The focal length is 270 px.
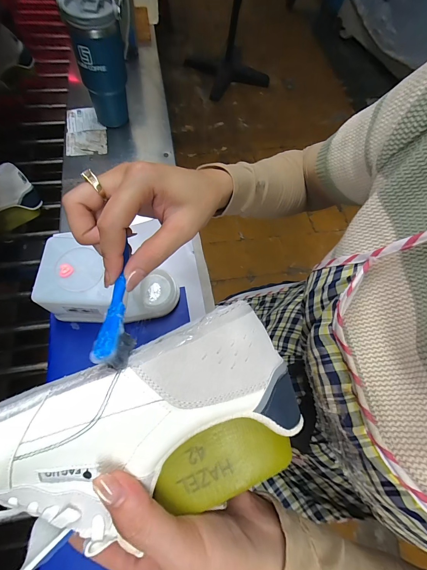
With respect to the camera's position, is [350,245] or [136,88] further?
[136,88]

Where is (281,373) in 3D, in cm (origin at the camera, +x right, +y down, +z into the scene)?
(4.0, 5.3, 17.6)

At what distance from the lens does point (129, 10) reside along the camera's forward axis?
60.1cm

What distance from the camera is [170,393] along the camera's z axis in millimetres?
154

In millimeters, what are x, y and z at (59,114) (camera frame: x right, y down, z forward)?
(-416, -459, 669)

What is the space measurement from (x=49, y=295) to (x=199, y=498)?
28.1cm

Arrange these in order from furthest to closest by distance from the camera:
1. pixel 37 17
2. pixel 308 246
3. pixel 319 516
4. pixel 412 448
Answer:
1. pixel 308 246
2. pixel 37 17
3. pixel 319 516
4. pixel 412 448

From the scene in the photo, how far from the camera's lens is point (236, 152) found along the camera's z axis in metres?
1.592

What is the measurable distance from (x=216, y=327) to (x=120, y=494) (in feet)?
0.331

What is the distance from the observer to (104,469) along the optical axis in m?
0.161

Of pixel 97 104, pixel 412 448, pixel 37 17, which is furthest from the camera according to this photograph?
pixel 37 17

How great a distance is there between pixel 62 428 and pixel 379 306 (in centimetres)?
22.3

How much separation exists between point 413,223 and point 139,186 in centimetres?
19.1

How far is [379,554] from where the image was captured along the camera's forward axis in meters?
0.251

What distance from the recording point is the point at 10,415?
14.7 centimetres

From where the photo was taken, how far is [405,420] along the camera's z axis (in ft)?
0.630

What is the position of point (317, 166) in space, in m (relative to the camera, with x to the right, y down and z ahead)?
(0.116, -0.134, 0.306)

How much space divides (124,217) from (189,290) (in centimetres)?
29.3

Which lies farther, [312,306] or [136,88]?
[136,88]

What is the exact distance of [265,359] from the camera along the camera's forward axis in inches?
6.82

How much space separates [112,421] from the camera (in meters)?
0.154

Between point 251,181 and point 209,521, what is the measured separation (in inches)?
10.27

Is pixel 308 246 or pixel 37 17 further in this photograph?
pixel 308 246
